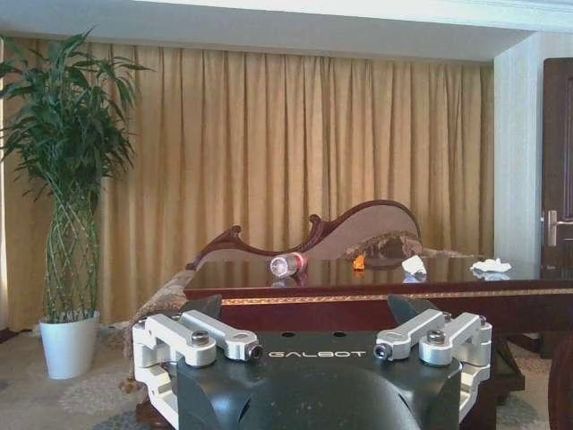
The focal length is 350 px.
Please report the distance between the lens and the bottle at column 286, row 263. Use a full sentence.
As far as I can tell, the bottle at column 286, row 263 is 0.99 metres from the camera.
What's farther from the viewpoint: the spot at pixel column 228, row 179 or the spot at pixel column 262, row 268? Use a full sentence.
In this photo, of the spot at pixel column 228, row 179 and the spot at pixel column 262, row 268, the more distant one is the spot at pixel column 228, row 179.
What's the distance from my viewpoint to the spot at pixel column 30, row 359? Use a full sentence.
Relative to the camera, the spot at pixel column 30, row 359 sits at a depth of 2.36 metres.
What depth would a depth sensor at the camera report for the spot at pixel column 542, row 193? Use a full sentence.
The spot at pixel column 542, row 193 lies at roughly 2.37 metres from the camera.
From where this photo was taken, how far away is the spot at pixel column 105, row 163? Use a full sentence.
The spot at pixel column 105, row 163 is at a depth of 2.36 metres.
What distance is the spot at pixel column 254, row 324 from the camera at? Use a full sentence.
The distance from the camera to the spot at pixel column 254, row 324 is 0.89 metres.
